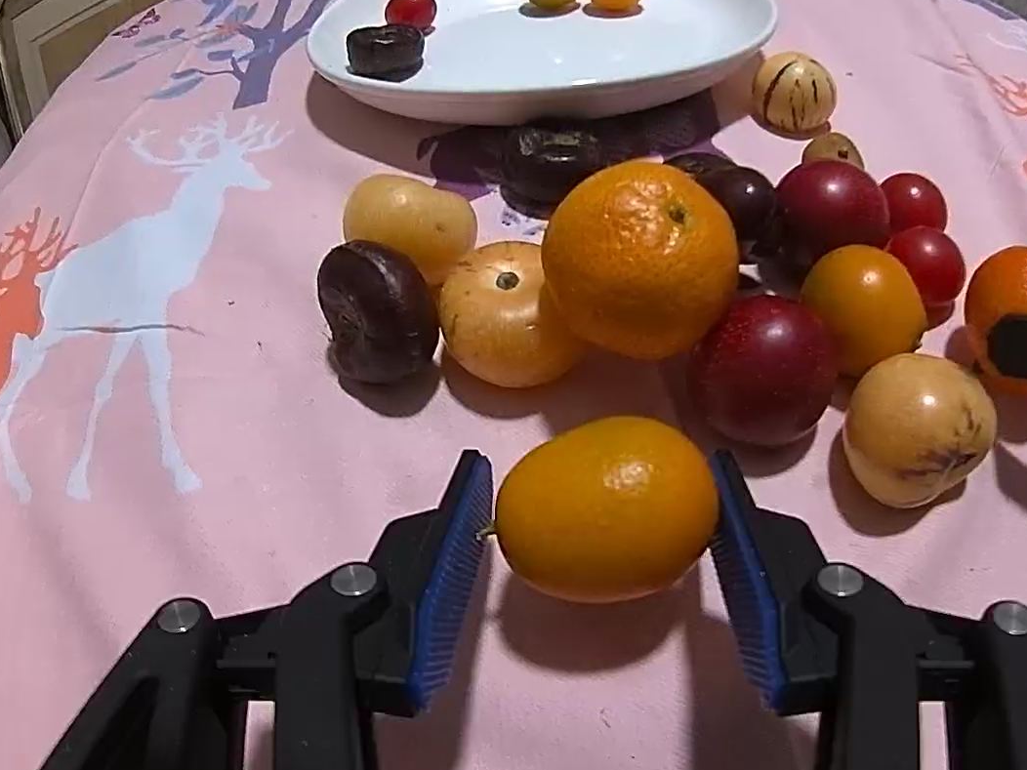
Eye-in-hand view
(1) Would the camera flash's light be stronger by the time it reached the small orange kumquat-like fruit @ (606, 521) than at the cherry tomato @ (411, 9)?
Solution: yes
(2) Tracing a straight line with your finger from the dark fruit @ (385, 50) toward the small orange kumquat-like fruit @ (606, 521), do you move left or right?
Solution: right
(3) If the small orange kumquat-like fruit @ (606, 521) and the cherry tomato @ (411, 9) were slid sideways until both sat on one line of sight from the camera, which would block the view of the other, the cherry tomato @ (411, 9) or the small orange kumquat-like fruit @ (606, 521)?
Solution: the small orange kumquat-like fruit
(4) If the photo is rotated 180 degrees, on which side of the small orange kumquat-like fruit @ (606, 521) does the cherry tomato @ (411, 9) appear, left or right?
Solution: right
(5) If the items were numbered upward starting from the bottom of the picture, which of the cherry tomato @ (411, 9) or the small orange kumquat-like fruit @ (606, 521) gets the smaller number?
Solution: the small orange kumquat-like fruit
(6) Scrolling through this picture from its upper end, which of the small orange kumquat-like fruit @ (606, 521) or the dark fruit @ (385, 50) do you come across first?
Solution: the dark fruit
